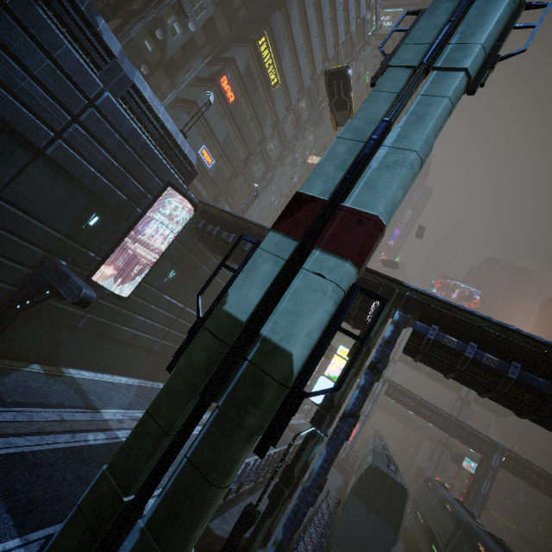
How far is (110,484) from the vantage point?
4.73m

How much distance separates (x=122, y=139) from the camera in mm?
12789

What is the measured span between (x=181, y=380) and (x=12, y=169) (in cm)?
1125

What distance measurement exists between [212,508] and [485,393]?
11354 millimetres

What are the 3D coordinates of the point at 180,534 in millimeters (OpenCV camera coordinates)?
(-1428, 3872, 4137)

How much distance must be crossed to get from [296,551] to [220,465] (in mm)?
11053

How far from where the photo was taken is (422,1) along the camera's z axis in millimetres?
61188

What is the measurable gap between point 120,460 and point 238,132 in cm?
3167

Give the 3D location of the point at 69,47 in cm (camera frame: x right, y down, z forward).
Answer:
(-753, -834, 1005)

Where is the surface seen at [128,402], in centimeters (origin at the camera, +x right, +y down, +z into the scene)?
(-844, 721, 1574)

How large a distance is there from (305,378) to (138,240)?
45.9 ft

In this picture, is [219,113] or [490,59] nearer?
[490,59]

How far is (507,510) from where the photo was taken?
162 ft

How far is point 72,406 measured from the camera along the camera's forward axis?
487 inches

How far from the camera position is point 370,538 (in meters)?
14.5

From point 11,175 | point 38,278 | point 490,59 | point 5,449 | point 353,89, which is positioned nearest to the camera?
point 490,59

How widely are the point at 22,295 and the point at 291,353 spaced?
12.6m

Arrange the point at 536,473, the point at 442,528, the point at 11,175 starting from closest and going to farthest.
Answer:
the point at 11,175 → the point at 442,528 → the point at 536,473

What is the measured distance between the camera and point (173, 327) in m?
20.2

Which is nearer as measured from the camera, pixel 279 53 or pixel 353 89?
pixel 279 53

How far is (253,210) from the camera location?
137 feet

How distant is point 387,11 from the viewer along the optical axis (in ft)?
205

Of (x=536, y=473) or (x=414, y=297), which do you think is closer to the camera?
(x=414, y=297)
